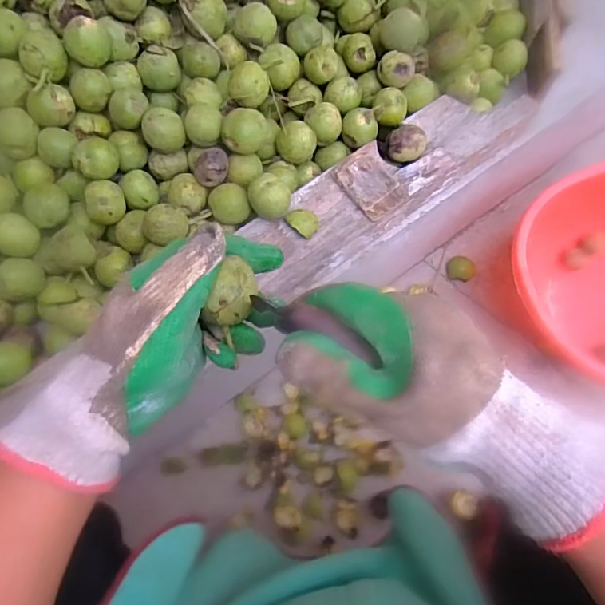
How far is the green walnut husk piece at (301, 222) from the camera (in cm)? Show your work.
Edges: (290, 210), (315, 232)
Real span ≈ 3.8 cm
Apparent span = √((315 - 290)² + (232 - 210)²) = 33 px
Focal length ≈ 490 px
Distance = focal length × real span / apparent span = 490 × 3.8 / 33 = 56.4 cm
